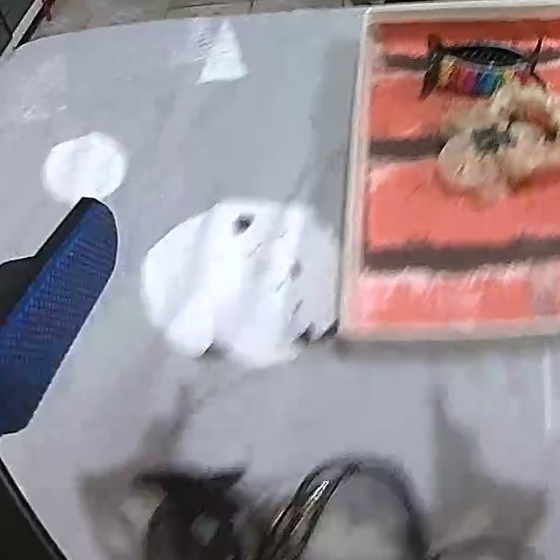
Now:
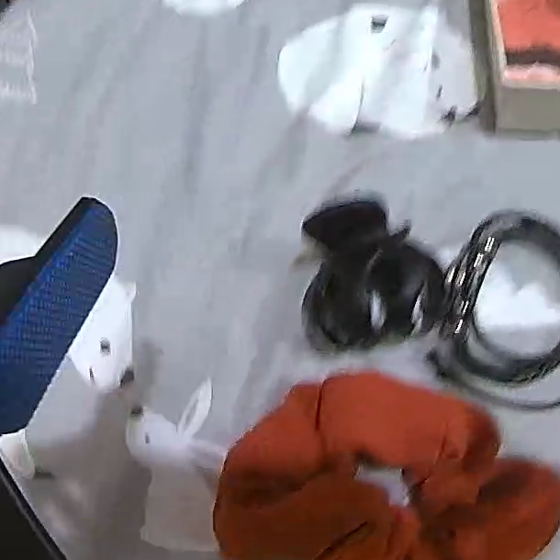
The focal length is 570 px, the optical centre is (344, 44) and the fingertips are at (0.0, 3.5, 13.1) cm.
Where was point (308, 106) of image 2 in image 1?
[165, 324]
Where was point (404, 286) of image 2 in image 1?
[232, 525]
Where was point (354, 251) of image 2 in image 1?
[183, 496]
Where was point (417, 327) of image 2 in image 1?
out of view
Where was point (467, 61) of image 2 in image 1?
[332, 263]
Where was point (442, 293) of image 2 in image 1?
[266, 539]
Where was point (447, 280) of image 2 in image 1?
[270, 529]
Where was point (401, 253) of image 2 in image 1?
[226, 502]
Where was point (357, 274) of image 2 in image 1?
[187, 514]
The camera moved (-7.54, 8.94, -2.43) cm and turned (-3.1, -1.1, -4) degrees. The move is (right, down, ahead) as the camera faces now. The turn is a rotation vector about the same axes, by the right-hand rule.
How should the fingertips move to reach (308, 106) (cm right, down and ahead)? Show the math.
In image 1: (165, 324)
Lens distortion: too large to triangulate
Depth by eye: about 28.5 cm
Right of the camera = (x - centre x) * depth / focal length = (308 - 344) * 28.5 / 570 = -1.8 cm
Down from the camera = (y - centre y) * depth / focal length = (106 - 44) * 28.5 / 570 = 3.1 cm
Offset = (right, down, depth) - fingertips = (-1.8, 3.1, 28.5) - (0.0, 3.5, 13.1) = (-1.8, -0.4, 15.4) cm
If I closed now, would that point be between the fingertips? no
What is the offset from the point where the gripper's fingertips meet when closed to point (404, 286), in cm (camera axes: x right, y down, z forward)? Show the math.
In image 1: (232, 525)
Lens distortion: too large to triangulate
Depth by eye: about 17.3 cm
Right of the camera: about 2.0 cm
Down from the camera: about 7.9 cm
Offset = (right, down, depth) - fingertips = (2.0, 7.9, 17.3) - (0.0, 3.5, 13.1) = (2.0, 4.4, 4.2) cm
If I closed now, would that point be between the fingertips? no
